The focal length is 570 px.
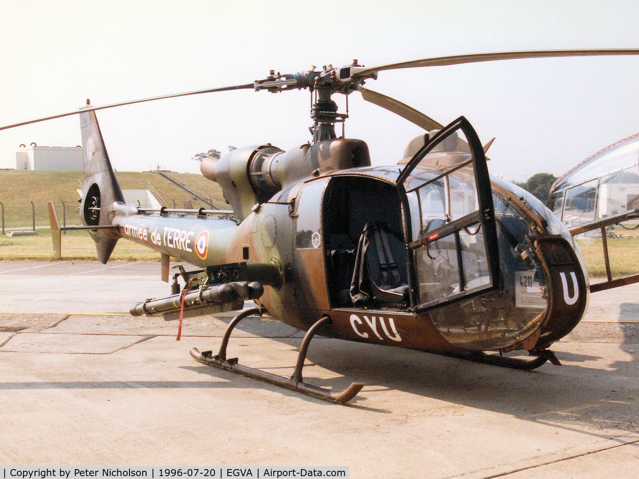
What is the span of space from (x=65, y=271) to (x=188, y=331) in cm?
995

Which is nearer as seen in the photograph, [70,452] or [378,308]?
[70,452]

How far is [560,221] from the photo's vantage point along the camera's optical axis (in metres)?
4.88

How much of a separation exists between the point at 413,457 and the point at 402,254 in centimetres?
261

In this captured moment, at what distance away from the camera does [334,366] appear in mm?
6573

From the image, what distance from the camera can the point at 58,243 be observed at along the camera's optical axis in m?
10.4

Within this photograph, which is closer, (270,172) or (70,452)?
(70,452)

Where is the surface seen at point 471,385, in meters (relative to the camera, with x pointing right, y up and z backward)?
(1.48, -1.42, -5.57)

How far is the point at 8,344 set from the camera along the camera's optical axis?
7.92 meters

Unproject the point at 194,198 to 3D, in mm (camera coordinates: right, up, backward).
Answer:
(-14299, 4747, -66164)

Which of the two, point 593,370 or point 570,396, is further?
point 593,370

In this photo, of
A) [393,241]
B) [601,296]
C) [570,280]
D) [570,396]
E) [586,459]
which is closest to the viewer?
[586,459]

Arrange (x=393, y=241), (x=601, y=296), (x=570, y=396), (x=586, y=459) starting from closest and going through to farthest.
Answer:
(x=586, y=459) < (x=570, y=396) < (x=393, y=241) < (x=601, y=296)

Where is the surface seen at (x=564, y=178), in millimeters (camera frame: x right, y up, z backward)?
(2633, 656, -6147)

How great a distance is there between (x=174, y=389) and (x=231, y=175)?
300 cm

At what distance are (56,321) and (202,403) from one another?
5.35 metres

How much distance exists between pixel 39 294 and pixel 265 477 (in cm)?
1045

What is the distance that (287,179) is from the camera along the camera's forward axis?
22.1 feet

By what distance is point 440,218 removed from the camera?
4.66 metres

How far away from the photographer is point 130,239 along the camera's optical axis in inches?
417

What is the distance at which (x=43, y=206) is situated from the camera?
5791 cm

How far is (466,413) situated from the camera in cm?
470

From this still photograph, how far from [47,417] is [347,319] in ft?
8.87
